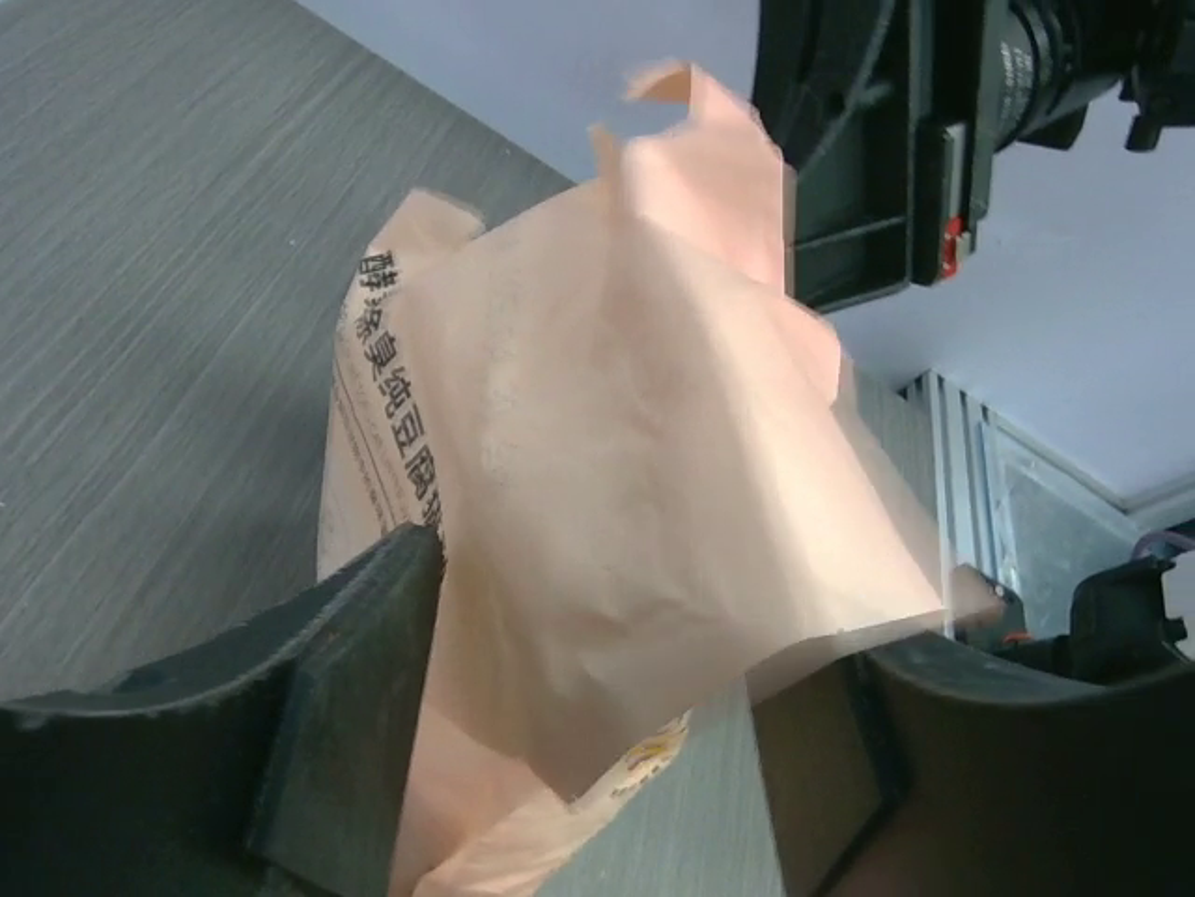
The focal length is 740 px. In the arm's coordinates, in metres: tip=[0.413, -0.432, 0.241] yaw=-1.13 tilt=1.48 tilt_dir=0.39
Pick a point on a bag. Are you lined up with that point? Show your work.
Bag: at (590, 387)
Going straight down, the gripper lands at: (582, 542)
Error right in the image ≈ -0.013 m
Error up in the image ≈ 0.013 m
Image right, in the arm's axes = (cos(yaw), sin(yaw)) = (cos(-1.13), sin(-1.13)) = (0.427, -0.904)
Image up, in the arm's axes = (-sin(yaw), cos(yaw)) = (0.904, 0.427)
Move = error right * image right + error up * image up = -0.013 * (0.427, -0.904) + 0.013 * (0.904, 0.427) = (0.006, 0.017) m
Goal = tip + move = (0.413, -0.432) + (0.006, 0.017) = (0.419, -0.415) m
Length of the move = sqrt(0.006^2 + 0.017^2) = 0.018 m
Lined up (within 0.02 m)? 0.018 < 0.02, so yes
